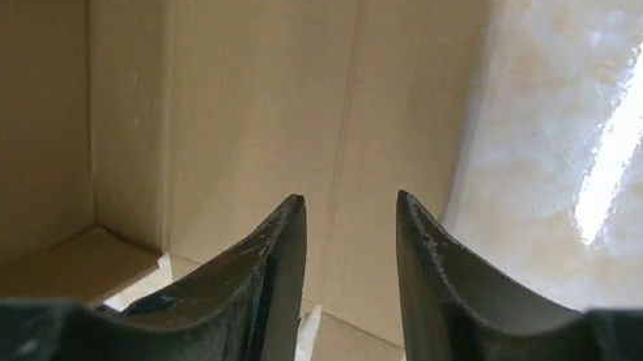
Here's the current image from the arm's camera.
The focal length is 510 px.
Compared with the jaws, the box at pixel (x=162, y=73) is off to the left.
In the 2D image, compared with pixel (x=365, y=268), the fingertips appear higher.
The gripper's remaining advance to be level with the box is 103 millimeters.
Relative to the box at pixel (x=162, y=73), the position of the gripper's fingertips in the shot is lower.
